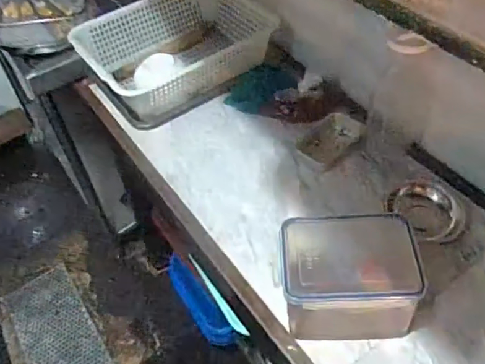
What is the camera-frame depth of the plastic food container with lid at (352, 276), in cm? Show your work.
Opposite edges: (281, 276), (425, 276)
Physical size across the line of sight ≈ 19.9 cm
Size in pixels = 425 - 281 = 144 px
Focal length ≈ 500 px
Depth = focal length × physical size / size in pixels = 500 × 19.9 / 144 = 69.1 cm
